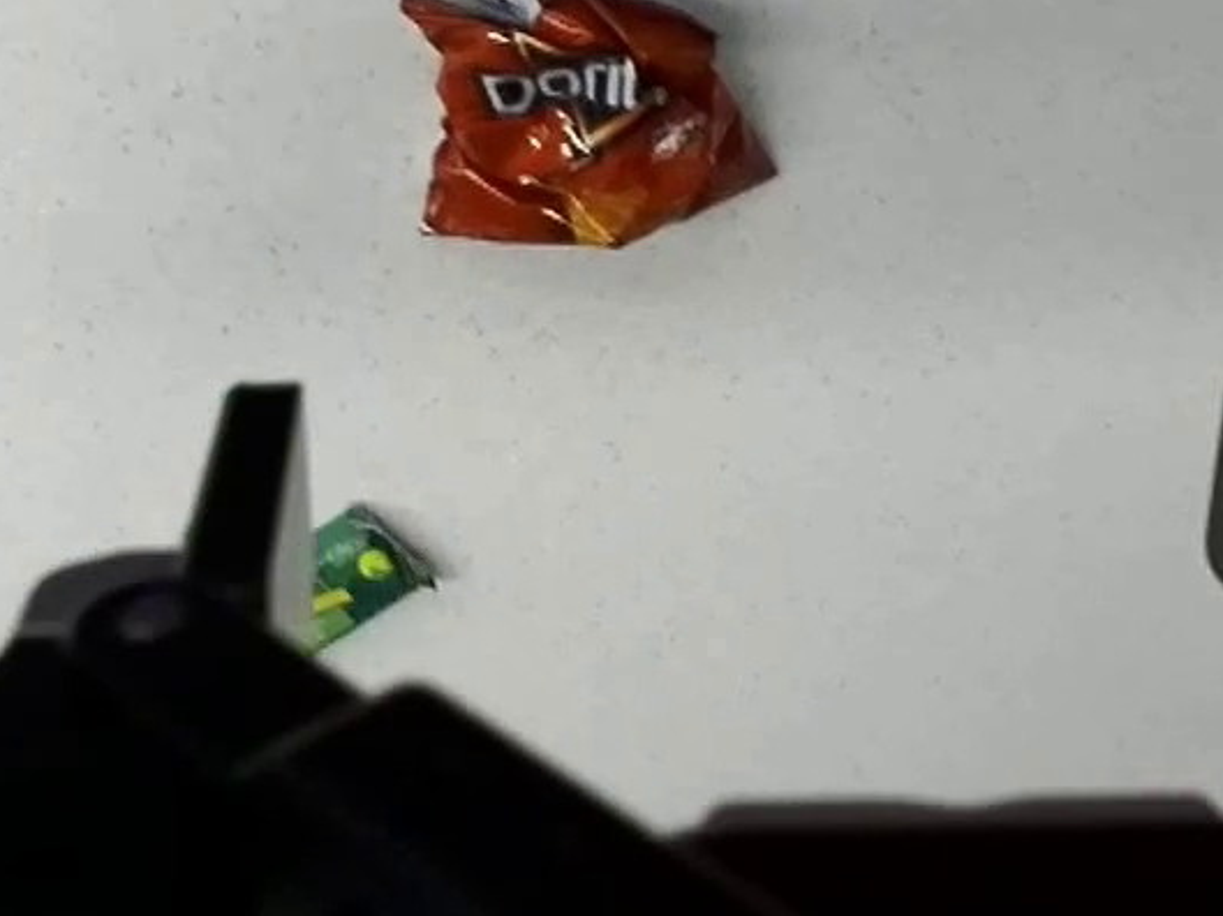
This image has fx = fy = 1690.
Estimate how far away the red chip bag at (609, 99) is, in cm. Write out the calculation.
Actual size ≈ 9.9 cm
Endpoints: (442, 117), (725, 87)
Size in pixels = √((725 − 442)² + (117 − 87)²) = 285 px
Distance = focal length × actual size / size in pixels = 1690 × 9.9 / 285 = 58.7 cm
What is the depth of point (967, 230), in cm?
66.2
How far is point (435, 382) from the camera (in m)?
0.680
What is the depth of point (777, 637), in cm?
75.1
